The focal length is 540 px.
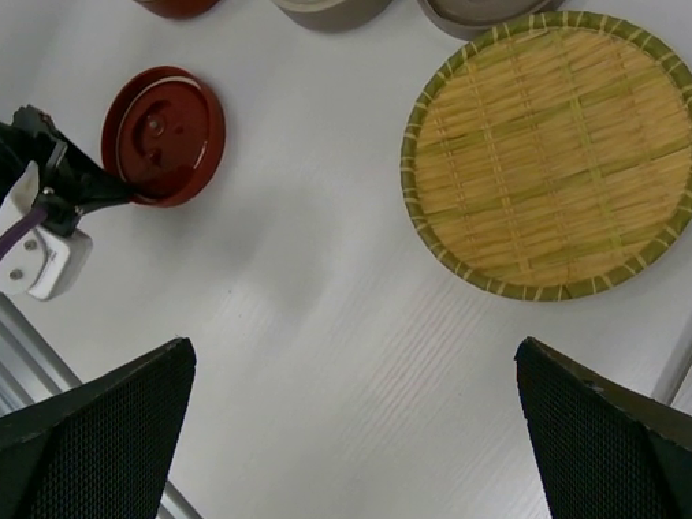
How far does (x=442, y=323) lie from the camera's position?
0.355 metres

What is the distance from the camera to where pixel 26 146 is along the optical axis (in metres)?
0.345

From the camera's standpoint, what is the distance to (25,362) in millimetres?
508

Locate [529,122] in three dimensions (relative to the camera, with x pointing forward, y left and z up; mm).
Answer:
(338, -117, 87)

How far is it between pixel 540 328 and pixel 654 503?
0.261m

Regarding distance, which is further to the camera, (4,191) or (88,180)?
(88,180)

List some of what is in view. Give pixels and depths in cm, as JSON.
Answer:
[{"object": "lid", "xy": [163, 134], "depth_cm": 45.9}]

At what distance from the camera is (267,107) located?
429mm

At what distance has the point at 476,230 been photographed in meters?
0.339

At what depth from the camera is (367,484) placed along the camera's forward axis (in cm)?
36.4

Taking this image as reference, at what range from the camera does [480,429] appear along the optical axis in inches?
13.29

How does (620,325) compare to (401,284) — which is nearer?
(620,325)

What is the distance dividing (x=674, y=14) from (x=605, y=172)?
0.106m

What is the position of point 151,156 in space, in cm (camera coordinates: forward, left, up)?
(45.7, 16.3, 8.6)

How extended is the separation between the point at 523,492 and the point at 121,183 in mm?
375

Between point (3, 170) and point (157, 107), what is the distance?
0.158 meters

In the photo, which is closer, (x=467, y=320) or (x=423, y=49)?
(x=467, y=320)

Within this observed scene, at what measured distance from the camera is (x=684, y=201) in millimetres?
288
